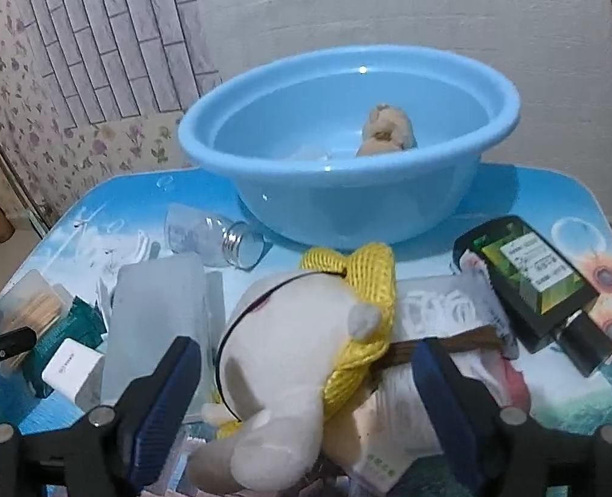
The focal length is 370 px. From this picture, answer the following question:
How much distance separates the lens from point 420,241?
0.844 ft

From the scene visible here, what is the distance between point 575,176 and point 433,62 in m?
0.71

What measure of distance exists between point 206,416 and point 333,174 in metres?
0.13

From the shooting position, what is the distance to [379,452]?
0.14 meters

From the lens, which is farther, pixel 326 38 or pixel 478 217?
pixel 326 38

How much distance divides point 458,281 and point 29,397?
302 millimetres

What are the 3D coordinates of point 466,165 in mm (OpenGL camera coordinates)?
(100, 52, -213)

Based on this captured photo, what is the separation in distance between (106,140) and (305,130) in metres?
0.95

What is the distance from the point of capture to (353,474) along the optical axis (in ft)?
0.45

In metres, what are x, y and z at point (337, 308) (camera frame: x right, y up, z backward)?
(0.012, -0.022, -0.138)

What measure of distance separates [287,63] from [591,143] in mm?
775

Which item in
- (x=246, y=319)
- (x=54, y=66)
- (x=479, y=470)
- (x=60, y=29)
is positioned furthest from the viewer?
(x=54, y=66)

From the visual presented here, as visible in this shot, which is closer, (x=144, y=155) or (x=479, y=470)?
(x=479, y=470)

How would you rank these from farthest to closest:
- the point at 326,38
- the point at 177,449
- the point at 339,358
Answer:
the point at 326,38
the point at 177,449
the point at 339,358

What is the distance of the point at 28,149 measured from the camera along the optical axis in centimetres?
113.8

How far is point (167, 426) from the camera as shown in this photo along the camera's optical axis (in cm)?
8.0

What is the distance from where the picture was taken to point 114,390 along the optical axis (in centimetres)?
16.7

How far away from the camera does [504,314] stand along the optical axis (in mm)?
170

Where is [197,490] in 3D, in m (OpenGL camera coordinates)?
(-0.055, -0.123, -0.154)

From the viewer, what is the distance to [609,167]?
0.69 meters

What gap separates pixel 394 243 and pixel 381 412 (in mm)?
145

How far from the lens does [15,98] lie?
96.2 cm

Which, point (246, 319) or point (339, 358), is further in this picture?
point (246, 319)
